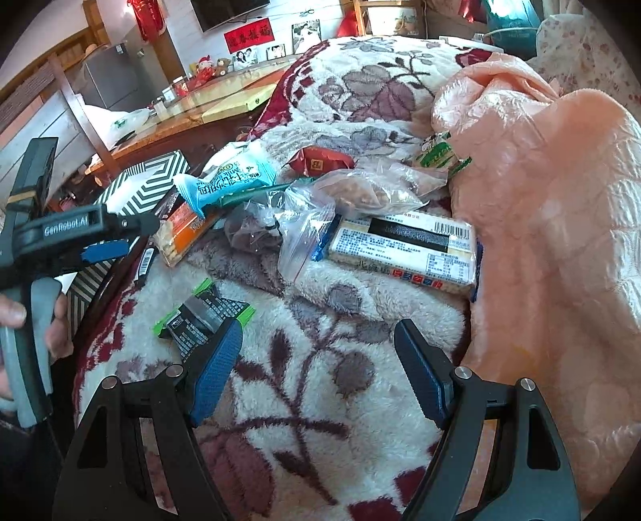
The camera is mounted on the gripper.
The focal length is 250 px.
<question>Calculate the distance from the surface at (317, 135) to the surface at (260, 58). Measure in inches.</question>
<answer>Approx. 80.1 inches.</answer>
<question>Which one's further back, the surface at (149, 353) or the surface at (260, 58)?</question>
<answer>The surface at (260, 58).</answer>
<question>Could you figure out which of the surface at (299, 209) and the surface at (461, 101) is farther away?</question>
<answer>The surface at (461, 101).</answer>
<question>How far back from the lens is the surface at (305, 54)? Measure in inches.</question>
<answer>Approx. 16.8 inches.</answer>
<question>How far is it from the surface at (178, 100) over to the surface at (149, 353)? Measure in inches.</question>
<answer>Approx. 63.5 inches.</answer>
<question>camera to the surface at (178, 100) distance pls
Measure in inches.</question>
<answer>Approx. 43.8 inches.</answer>
